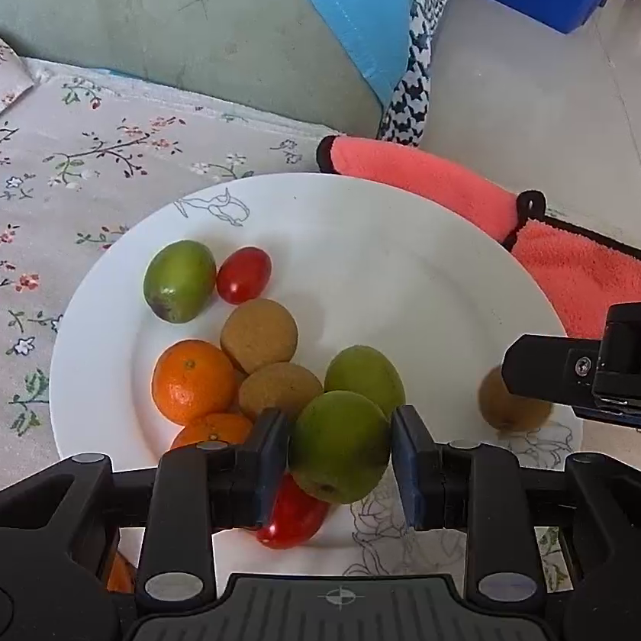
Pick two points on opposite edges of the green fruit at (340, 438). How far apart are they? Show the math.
Real size ≈ 3.0 cm
Endpoints: (332, 503), (347, 392)
Size in the image = √((347 − 332)² + (503 − 392)²) = 112 px
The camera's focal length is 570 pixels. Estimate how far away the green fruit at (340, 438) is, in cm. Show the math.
Distance from the camera = focal length × real size / size in the image = 570 × 3.0 / 112 = 15.3 cm
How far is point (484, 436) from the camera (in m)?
0.21
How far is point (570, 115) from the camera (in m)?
1.15
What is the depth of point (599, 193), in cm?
96.5
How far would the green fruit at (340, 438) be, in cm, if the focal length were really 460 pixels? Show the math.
Distance from the camera = focal length × real size / size in the image = 460 × 3.0 / 112 = 12.3 cm
